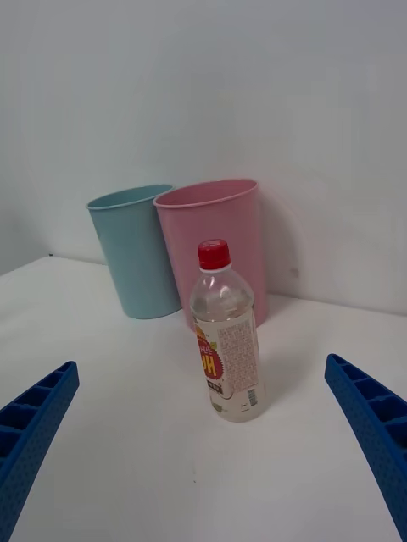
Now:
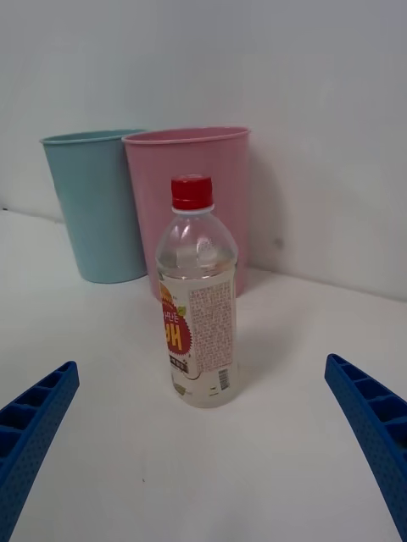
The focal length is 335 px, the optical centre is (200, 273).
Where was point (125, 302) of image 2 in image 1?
[164, 335]
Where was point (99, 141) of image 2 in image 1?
[134, 204]
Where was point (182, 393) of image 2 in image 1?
[219, 410]
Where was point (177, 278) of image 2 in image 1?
[208, 321]
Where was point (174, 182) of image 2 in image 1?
[199, 250]
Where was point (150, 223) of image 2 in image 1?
[181, 269]
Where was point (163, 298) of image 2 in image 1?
[198, 335]
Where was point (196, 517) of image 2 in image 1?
[237, 507]
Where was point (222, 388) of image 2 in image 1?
[252, 404]
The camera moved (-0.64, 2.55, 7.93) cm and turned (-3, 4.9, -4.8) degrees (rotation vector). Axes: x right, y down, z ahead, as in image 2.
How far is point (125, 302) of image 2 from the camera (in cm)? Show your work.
Same point in image 1: (164, 335)
Lens distortion: small
Without the rotation = (164, 335) rotated by (3, -4.9, 4.8) degrees = (131, 313)
Parallax in y = 313 - 302 = 11 px
Pixels from centre = 313 - 273 = 40 px
Depth = (focal length * move down - pixels from centre * move ahead) / parallax = (335 * 2.55 - 40 * 7.93) / 11 = (854.25 - 317.2) / 11 = 537.05 / 11 = 48.8 cm
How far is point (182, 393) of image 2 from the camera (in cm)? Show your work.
Same point in image 1: (219, 410)
Lens distortion: small
Without the rotation = (219, 410) rotated by (3, -4.9, 4.8) degrees = (180, 390)
Parallax in y = 390 - 393 = -3 px, too small to triangulate
Depth by eye ~ 31.6 cm
